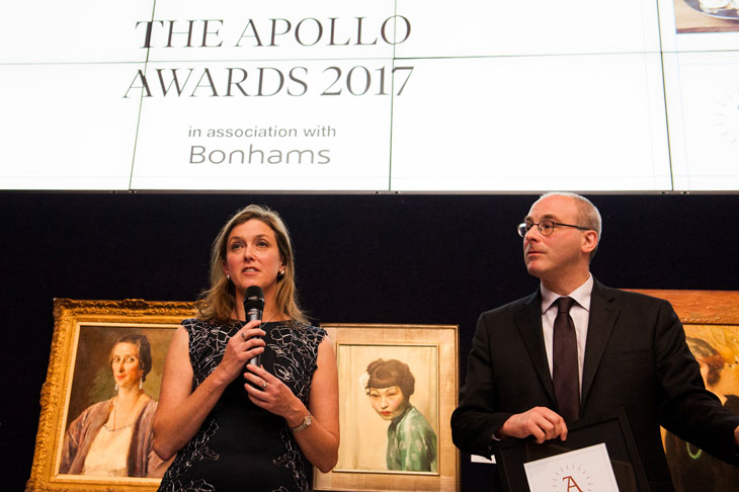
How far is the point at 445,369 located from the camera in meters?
3.07

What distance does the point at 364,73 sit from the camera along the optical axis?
10.9 feet

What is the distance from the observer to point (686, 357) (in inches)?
79.8

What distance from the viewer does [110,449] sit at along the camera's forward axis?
3066mm

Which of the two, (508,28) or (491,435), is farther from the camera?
(508,28)

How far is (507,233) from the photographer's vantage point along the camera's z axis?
3266 mm

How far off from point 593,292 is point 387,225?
130 centimetres

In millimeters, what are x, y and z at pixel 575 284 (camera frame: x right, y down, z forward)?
(696, 132, 2275)

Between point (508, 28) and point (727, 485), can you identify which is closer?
point (727, 485)

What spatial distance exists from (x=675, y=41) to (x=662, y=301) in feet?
5.35

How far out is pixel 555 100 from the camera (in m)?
3.18

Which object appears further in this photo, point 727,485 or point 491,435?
point 727,485

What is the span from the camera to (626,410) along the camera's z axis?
2.00m

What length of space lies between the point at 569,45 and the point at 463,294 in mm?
1318

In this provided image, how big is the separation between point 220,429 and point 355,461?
1.21 meters

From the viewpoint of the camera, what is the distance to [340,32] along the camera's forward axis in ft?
11.2

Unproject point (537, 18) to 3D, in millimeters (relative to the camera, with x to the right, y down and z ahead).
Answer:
(831, -1128, 3340)

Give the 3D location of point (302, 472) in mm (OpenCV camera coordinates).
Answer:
(-201, 677, 2014)

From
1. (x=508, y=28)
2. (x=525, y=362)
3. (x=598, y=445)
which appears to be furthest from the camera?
(x=508, y=28)

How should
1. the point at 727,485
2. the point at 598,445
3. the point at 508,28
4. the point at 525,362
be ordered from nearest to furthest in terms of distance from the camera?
1. the point at 598,445
2. the point at 525,362
3. the point at 727,485
4. the point at 508,28

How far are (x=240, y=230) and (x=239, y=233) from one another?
0.5 inches

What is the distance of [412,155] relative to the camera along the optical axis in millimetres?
3172

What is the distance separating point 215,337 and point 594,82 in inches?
85.7
